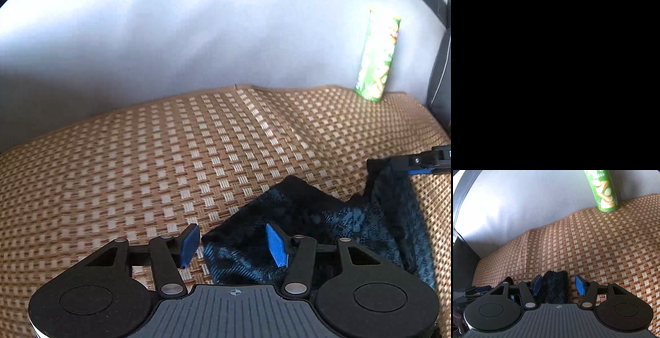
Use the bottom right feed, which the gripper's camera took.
How far into the scene is the point at [551, 313], counting from the camera?
The camera is 50 mm from the point at [551, 313].

Measure the straight-line distance from the point at [551, 313] to the point at [505, 293].
Around 43 mm, point to point.

Estimate the distance between the camera and the point at [595, 293].
Around 72 mm.

Is it the case that the point at [603, 330] is closer to the camera than the point at [605, 289]? Return a boolean.
true

